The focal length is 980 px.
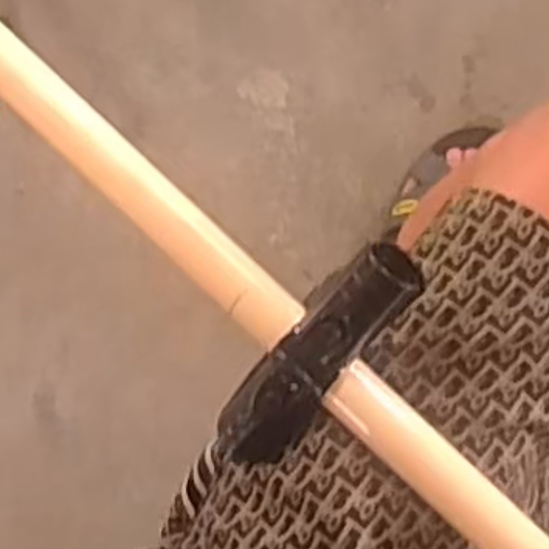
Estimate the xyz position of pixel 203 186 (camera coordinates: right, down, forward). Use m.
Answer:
(-0.069, -0.086, 0.991)

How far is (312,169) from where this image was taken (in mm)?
990

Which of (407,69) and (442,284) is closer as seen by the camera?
(442,284)

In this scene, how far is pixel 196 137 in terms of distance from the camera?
39.07 inches

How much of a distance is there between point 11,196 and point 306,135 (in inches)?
11.77

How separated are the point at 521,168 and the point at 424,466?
0.531 ft

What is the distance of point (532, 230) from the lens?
470 millimetres

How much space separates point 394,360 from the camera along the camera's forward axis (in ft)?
1.553

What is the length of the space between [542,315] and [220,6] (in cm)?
63.5

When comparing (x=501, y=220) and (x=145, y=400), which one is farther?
(x=145, y=400)

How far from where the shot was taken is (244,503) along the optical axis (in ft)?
1.607

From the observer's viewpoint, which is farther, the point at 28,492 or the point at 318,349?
the point at 28,492

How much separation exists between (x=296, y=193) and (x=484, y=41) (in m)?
0.239

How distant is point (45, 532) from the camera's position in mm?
993

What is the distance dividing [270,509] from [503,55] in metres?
0.647

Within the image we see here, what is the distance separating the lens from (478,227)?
0.483 metres

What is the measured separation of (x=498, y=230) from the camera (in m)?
0.476

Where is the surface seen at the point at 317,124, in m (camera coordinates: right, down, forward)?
(0.043, -0.147, 0.990)

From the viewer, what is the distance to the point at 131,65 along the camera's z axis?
1008 mm

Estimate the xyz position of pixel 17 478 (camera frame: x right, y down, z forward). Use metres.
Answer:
(-0.259, 0.206, 0.992)

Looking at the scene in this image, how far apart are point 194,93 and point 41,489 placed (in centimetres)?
42.6
